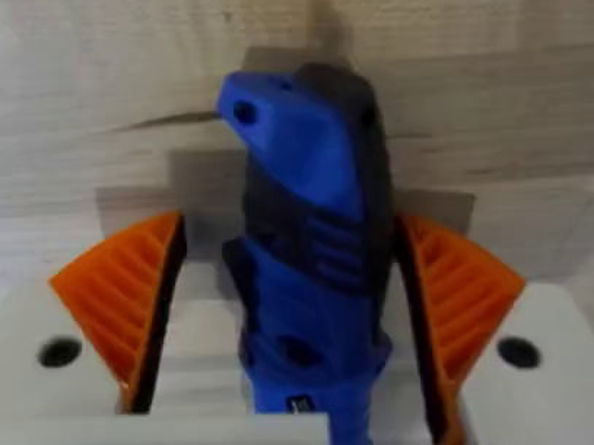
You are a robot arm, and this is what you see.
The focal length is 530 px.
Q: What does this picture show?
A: A blue and black handheld object, possibly a tool, lies on a wooden surface between the two orange fingers of a gripper.
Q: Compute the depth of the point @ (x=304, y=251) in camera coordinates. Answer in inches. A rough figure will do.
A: It's roughly 6 inches from the lens.
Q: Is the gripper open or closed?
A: It is open.
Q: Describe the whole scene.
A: The camera looks down at a light wooden surface with visible grain, where a blue and black object that looks like a tool lies lengthwise. Orange ribbed gripper fingers with dark inner edges sit on either side of it, attached to white parts at the bottom of the view. The image is somewhat blurry.
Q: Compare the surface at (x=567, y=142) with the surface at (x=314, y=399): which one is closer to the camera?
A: The surface at (x=567, y=142), I think.
